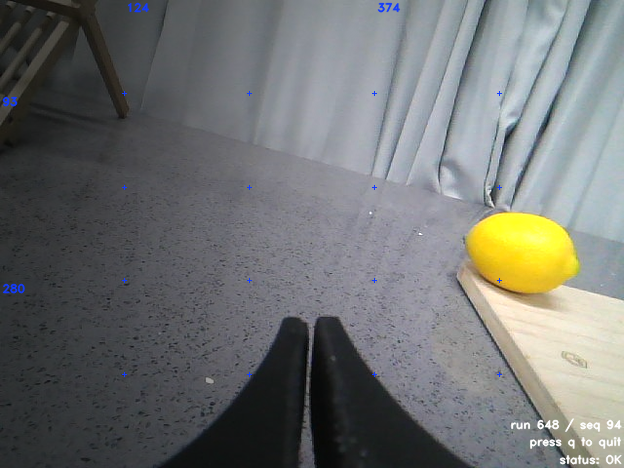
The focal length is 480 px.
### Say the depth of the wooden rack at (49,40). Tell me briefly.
0.498 meters, roughly.

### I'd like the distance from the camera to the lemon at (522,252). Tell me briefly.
Roughly 0.388 meters.

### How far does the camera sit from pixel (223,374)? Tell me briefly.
About 0.254 meters from the camera.

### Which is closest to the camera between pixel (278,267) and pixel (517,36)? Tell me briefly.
Pixel (278,267) is closer.

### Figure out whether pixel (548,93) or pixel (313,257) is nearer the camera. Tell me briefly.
Pixel (313,257), it seems.

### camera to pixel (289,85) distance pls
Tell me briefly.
Approximately 0.774 meters.

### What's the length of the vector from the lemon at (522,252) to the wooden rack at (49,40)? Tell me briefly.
About 0.498 meters.

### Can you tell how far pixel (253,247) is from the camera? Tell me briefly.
Approximately 0.413 meters.

